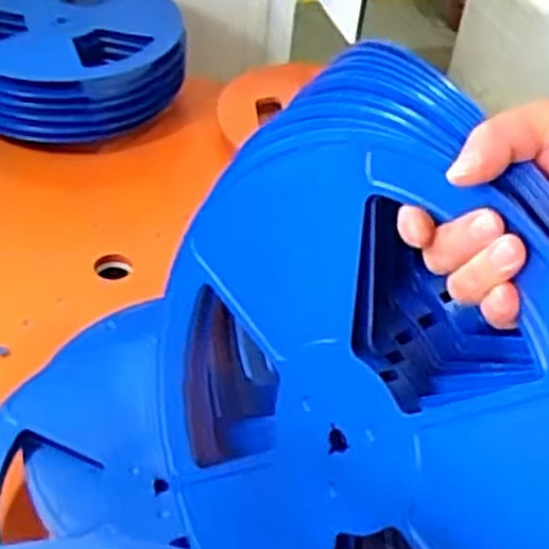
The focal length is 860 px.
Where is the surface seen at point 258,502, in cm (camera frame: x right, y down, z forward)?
(-0.9, 13.6, 51.4)

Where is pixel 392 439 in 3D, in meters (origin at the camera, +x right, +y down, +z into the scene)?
(0.059, 0.083, 0.434)

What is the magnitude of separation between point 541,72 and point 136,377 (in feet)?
4.961

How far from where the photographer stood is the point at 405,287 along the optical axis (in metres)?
0.490

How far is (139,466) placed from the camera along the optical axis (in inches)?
28.72

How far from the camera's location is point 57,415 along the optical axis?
0.755m

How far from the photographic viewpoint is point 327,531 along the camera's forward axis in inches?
18.66

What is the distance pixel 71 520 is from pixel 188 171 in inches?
21.55

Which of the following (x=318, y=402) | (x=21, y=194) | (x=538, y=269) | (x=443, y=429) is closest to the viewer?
(x=538, y=269)

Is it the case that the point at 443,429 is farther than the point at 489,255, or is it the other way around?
the point at 443,429

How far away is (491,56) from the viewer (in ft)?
6.496

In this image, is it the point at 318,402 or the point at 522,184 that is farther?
the point at 318,402

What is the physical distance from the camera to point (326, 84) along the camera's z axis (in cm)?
47.9

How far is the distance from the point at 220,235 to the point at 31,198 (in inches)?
24.16

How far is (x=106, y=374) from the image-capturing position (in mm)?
788

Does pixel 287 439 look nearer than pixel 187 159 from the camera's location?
Yes

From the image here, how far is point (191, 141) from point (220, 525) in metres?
0.709

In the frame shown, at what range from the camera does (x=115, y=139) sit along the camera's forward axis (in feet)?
3.702

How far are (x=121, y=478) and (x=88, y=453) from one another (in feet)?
0.126

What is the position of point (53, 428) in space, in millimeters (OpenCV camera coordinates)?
(-191, 133, 748)

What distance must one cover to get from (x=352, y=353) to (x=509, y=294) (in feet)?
0.333

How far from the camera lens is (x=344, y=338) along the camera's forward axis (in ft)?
1.485

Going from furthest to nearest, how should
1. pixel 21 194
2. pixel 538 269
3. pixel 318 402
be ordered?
pixel 21 194 > pixel 318 402 > pixel 538 269
